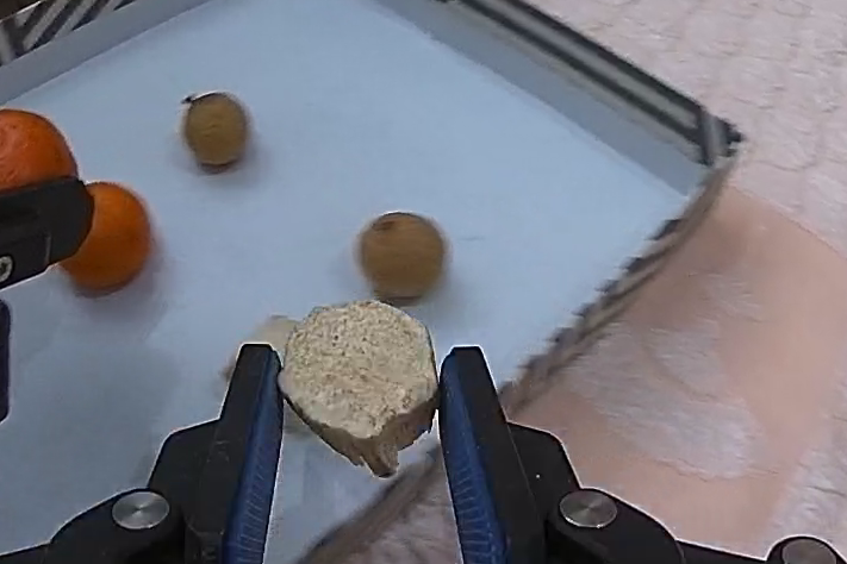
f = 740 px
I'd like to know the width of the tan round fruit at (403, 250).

2.4 cm, roughly.

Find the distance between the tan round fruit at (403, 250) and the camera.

About 20.0 cm from the camera.

